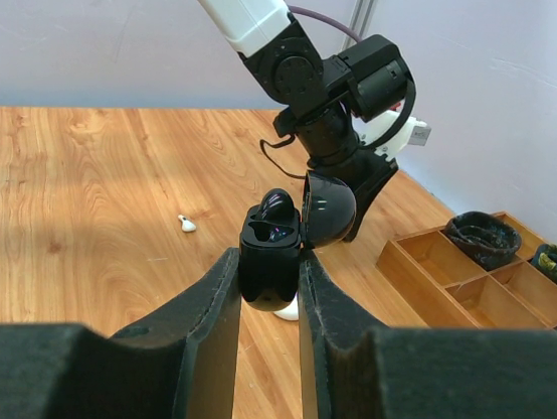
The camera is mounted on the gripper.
Determine whether point x=2, y=82 or point x=195, y=328 is closer to the camera.

point x=195, y=328

How far is point x=94, y=124 from where the picture was taken? Use cm.

63.5

Point x=56, y=28 vs point x=347, y=240: how much deeper into the scene is the first? Use cm.

8.4

